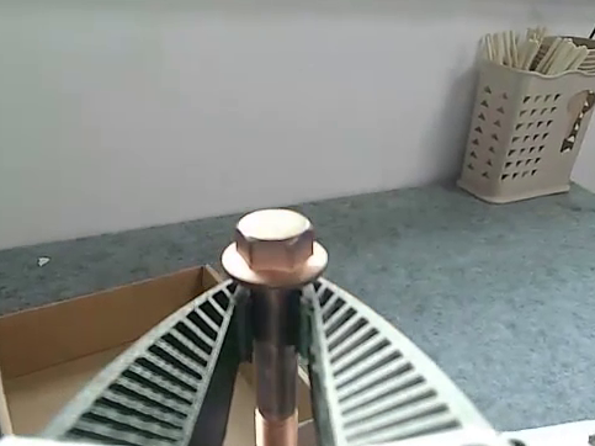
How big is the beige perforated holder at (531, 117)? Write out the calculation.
Actual span ~ 15.7 cm
Edge pixels: (518, 199), (542, 76)
Span in pixels = sqrt((542 - 518)**2 + (199 - 76)**2) = 125 px
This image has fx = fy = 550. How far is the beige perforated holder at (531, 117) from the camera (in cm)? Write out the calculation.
Distance from the camera = focal length * actual span / span in pixels = 550 * 15.7 / 125 = 69.1 cm
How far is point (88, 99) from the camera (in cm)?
47.6
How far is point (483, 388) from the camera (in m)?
0.394
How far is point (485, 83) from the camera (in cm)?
66.7
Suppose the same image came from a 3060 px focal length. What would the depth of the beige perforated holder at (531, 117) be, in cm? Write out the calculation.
Distance from the camera = focal length * actual span / span in pixels = 3060 * 15.7 / 125 = 384.3 cm
